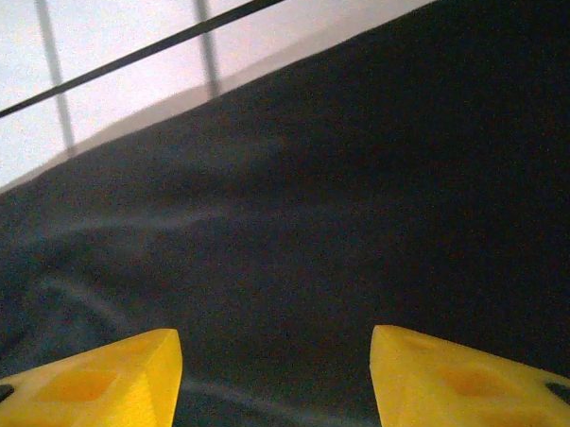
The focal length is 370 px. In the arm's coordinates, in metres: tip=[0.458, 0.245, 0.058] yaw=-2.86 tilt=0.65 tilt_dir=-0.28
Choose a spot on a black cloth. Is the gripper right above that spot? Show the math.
Black cloth: pixel (379, 181)
Where the gripper would land: (332, 300)
Error right in the picture ≈ 0.015 m
Error up in the picture ≈ 0.038 m
Picture right, in the arm's axes = (cos(yaw), sin(yaw)) = (cos(-2.86), sin(-2.86)) = (-0.961, -0.278)
Picture up, in the arm's axes = (-sin(yaw), cos(yaw)) = (0.278, -0.961)
Move = error right × picture right + error up × picture up = 0.015 × (-0.961, -0.278) + 0.038 × (0.278, -0.961) = (-0.004, -0.041) m
New position = tip + move = (0.458, 0.245) + (-0.004, -0.041) = (0.454, 0.204) m
Distance to move = √((-0.004)² + (-0.041)²) = 0.041 m
Lined up (within 0.02 m)? 0.041 ≥ 0.02, so no
